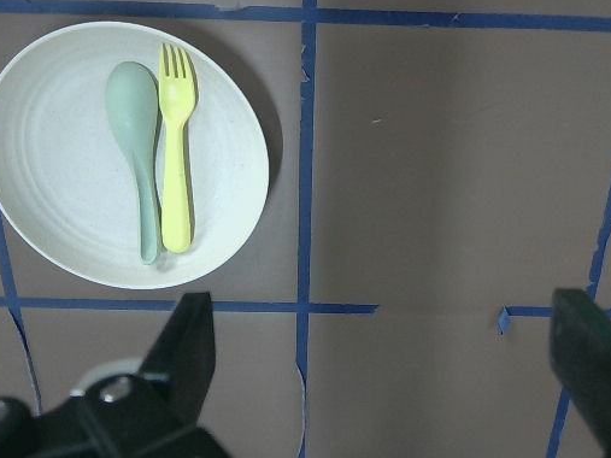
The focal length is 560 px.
What side-to-side motion aligns the claw with the spoon near column 130, row 89?
A: right 16.2 centimeters B: left 16.2 centimeters
Answer:
B: left 16.2 centimeters
After going 10 centimeters forward, am I still short of the spoon near column 130, row 89?
A: Yes B: No
Answer:
A: Yes
Where is the spoon near column 130, row 89 vertically relative to where my hand is pointing, in the wrist camera image?
A: up 4.3 centimeters B: down 4.3 centimeters
Answer:
A: up 4.3 centimeters
